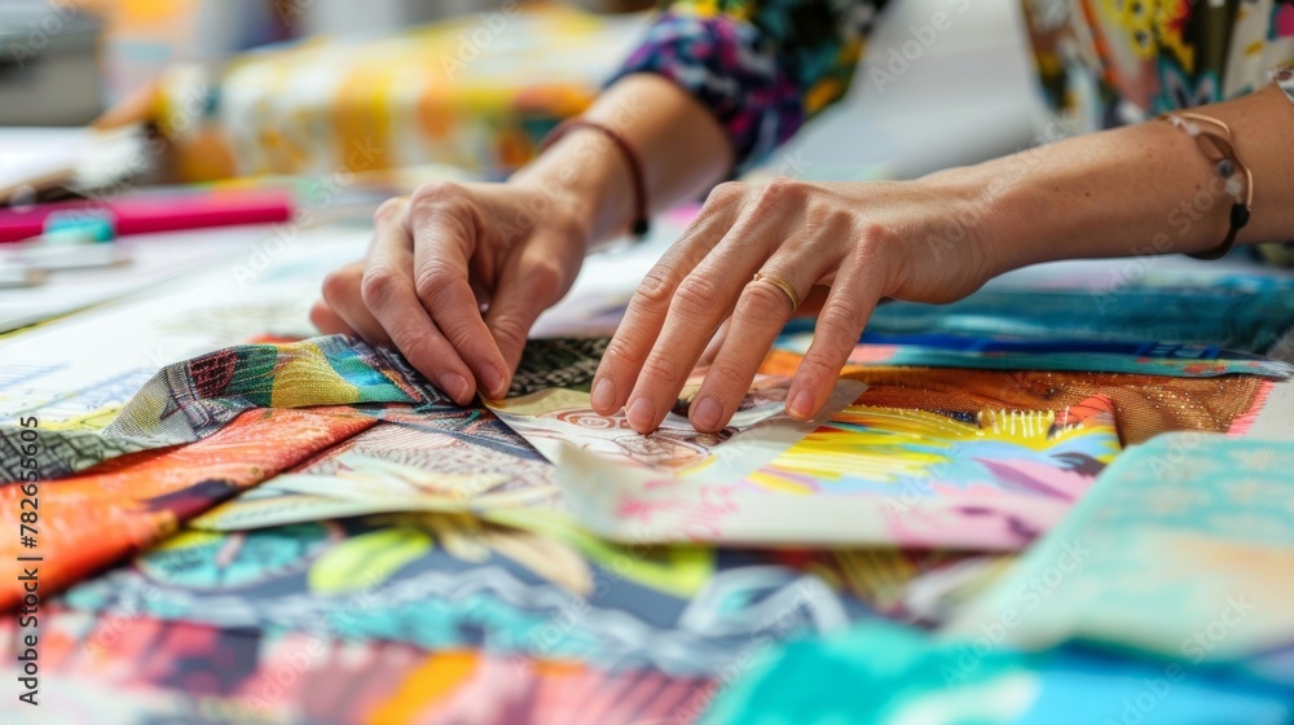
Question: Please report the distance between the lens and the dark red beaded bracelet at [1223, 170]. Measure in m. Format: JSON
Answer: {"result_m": 0.687}

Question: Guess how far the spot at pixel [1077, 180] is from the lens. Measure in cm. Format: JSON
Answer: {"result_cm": 68.9}

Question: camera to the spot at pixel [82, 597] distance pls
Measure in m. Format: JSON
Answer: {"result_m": 0.511}

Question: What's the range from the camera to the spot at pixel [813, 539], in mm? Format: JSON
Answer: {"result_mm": 511}

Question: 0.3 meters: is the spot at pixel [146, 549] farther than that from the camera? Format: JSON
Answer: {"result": true}

